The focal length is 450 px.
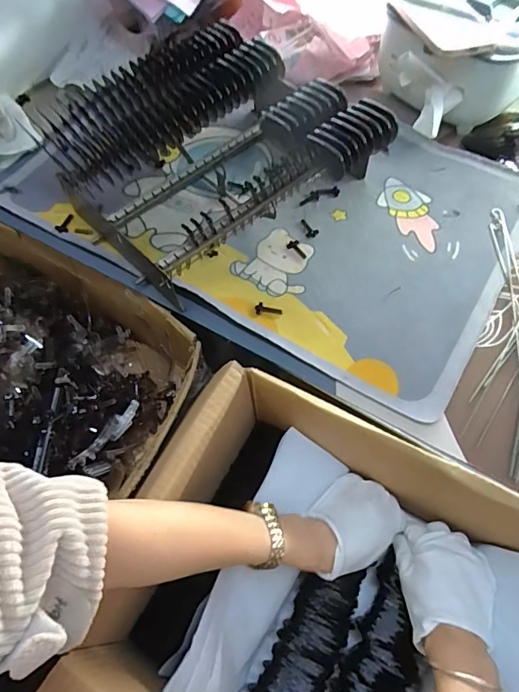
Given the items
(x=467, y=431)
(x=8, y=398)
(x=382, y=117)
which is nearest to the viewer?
(x=467, y=431)

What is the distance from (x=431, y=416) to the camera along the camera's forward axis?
1.391ft

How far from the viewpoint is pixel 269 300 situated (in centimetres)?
49.7

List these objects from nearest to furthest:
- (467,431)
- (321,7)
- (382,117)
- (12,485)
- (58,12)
(12,485)
(467,431)
(382,117)
(58,12)
(321,7)

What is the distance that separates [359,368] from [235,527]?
202mm

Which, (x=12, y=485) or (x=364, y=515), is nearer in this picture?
(x=12, y=485)

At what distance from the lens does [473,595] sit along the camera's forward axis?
1.221ft

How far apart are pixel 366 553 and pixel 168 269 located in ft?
1.110

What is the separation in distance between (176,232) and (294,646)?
46.7cm

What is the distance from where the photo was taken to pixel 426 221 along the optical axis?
1.842ft

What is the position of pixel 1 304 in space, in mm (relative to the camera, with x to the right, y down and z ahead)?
(-337, -51, 604)

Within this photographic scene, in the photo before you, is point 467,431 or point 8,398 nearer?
point 467,431

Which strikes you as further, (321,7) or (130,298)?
(321,7)

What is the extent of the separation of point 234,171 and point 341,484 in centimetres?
41.4

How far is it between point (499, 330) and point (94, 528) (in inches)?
17.09

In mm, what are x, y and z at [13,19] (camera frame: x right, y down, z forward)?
(-374, -493, 741)

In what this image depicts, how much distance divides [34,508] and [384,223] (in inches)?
18.91

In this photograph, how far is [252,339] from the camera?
0.474m

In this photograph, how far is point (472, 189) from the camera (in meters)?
0.590

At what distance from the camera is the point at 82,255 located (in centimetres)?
54.1

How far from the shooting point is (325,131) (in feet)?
1.593

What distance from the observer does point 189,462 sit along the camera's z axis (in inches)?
15.37

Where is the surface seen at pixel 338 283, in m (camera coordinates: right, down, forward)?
(0.088, -0.066, 0.501)
